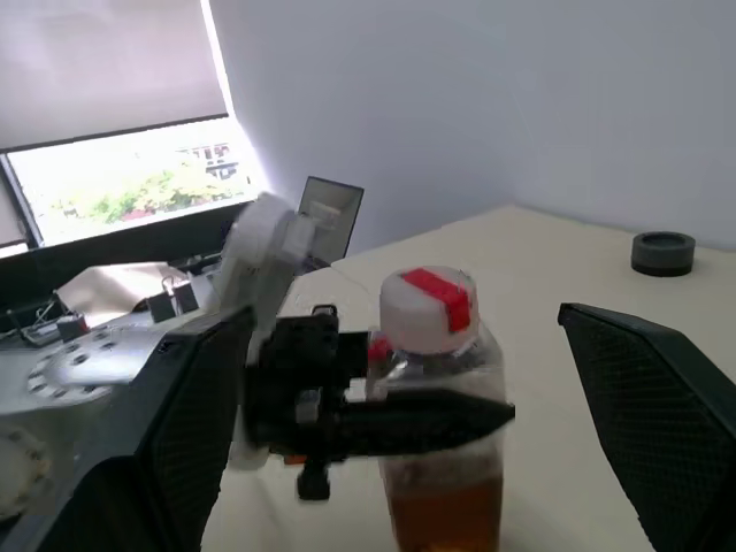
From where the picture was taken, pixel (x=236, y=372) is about 9.0 cm away.
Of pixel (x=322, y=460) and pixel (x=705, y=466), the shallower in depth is pixel (x=705, y=466).
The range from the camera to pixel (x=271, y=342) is 18.7 cm.
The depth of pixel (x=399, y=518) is 20.8 cm.
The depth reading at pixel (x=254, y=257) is 14.9 cm.
